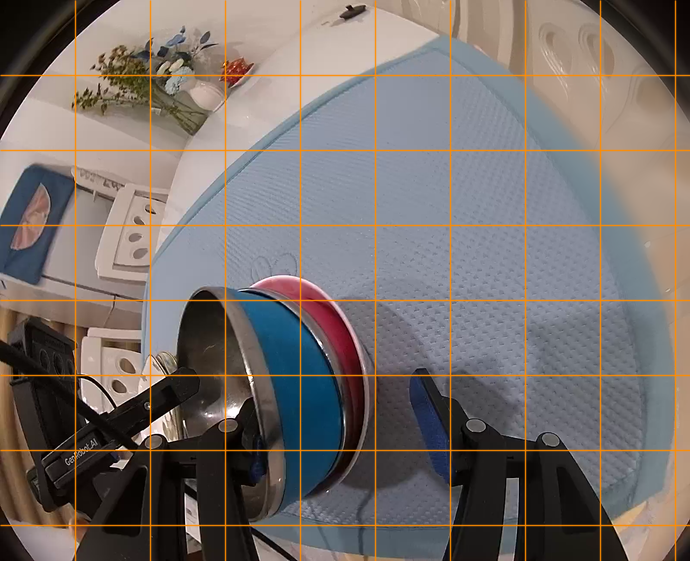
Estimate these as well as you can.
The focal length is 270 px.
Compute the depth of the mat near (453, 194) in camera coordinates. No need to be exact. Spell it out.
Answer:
one hundred fifty-eight millimetres
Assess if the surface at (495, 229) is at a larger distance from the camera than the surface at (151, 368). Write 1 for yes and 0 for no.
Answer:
0
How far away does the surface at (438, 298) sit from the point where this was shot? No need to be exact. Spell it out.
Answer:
one hundred fifty-four millimetres
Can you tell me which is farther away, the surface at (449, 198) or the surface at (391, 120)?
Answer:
the surface at (391, 120)
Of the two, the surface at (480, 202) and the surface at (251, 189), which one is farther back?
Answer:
the surface at (251, 189)
